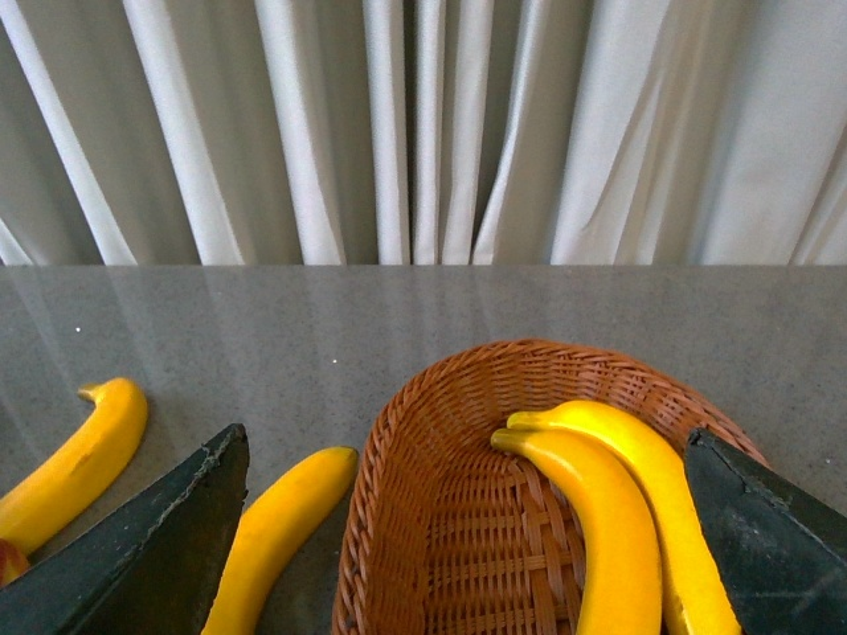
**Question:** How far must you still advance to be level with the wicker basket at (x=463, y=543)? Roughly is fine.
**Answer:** 0.14m

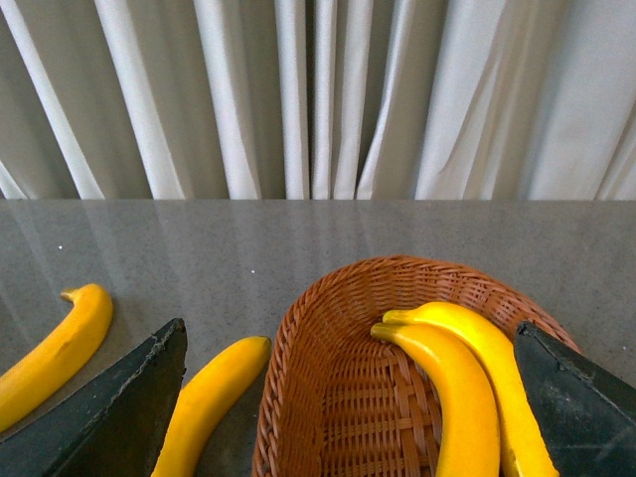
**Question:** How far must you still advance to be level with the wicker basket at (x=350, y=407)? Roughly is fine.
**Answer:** 0.14m

